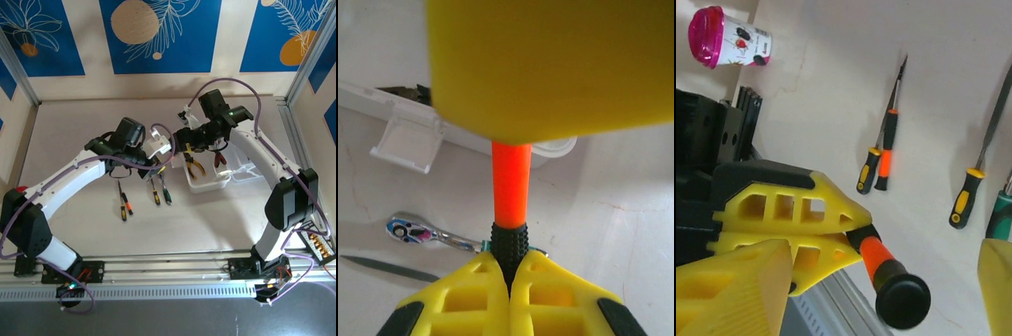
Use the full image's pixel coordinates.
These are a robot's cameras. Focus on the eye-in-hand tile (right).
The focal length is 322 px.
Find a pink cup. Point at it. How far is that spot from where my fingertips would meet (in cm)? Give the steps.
Where the fingertips would meet: pixel (885, 254), depth ≈ 9.4 cm
Pink cup: pixel (727, 36), depth ≈ 50.3 cm
Forward = object depth − fingertip depth = 50.3 − 9.4 = 40.9 cm
Right of the fingertips ≈ -24.3 cm
Down from the fingertips ≈ -19.8 cm
Distance = √(forward² + right² + down²) = √(40.9² + (-24.3)² + (-19.8)²) = 51.5 cm
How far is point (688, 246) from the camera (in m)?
0.12
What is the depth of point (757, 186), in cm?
12.5
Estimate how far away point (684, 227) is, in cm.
11.8
